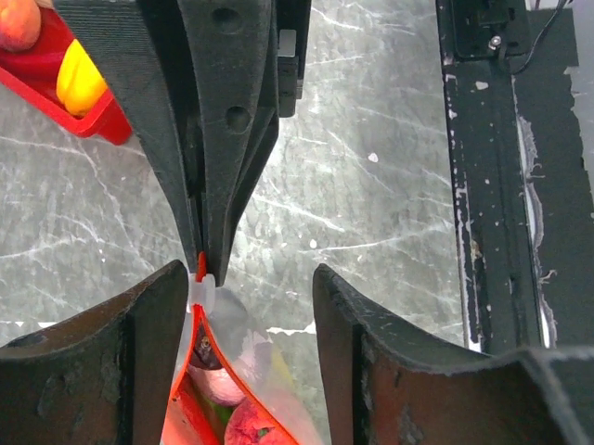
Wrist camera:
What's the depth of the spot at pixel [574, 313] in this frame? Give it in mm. 359 millimetres
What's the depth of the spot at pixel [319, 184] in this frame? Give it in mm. 413 millimetres
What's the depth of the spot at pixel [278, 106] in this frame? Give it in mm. 178 millimetres
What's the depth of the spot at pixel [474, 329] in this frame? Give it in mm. 369 millimetres
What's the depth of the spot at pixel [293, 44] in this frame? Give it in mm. 143 millimetres
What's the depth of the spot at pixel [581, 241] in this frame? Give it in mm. 372 millimetres
